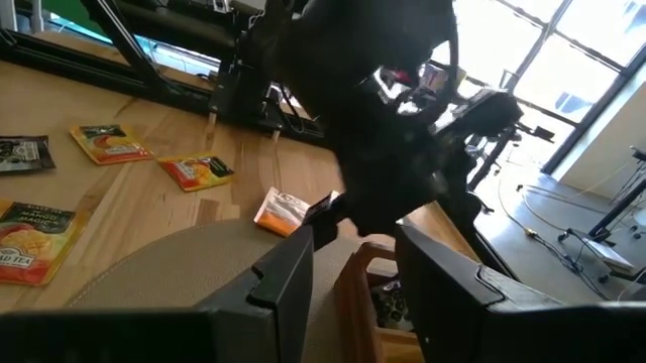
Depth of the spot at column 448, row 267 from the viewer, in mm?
about 73 millimeters
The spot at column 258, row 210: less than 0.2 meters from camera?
no
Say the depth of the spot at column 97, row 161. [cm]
about 35.0 centimeters
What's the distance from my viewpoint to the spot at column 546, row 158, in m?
about 4.445 meters
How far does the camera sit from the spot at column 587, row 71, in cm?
about 388.1 centimeters
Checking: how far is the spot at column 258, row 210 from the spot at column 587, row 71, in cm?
about 490.5 centimeters
